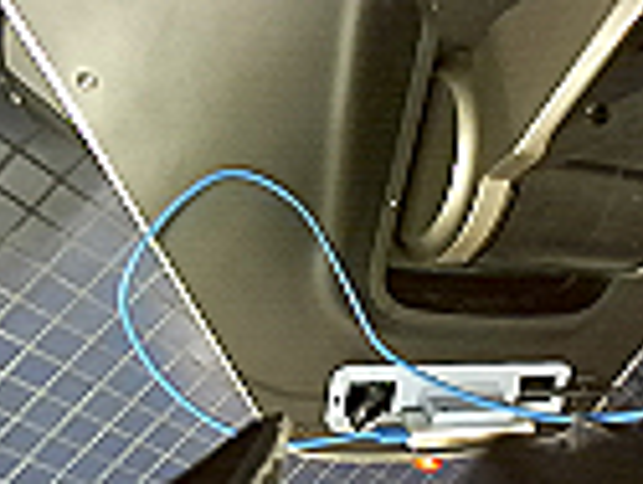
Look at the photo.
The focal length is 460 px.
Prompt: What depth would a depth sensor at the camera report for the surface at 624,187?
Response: approximately 25 centimetres

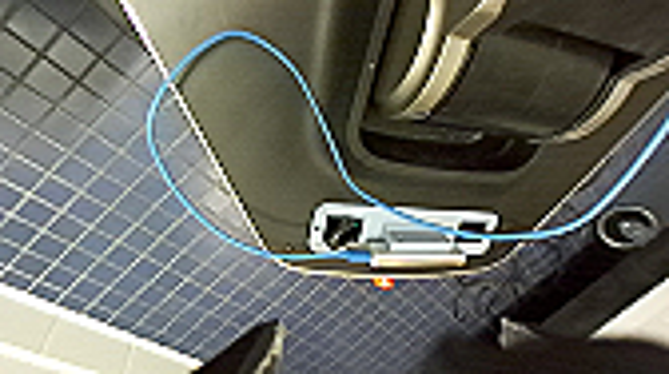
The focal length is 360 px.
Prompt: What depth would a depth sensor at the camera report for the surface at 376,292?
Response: approximately 96 centimetres

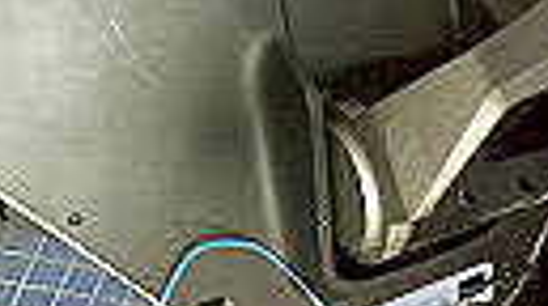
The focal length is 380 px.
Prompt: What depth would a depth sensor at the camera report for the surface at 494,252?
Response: approximately 42 centimetres

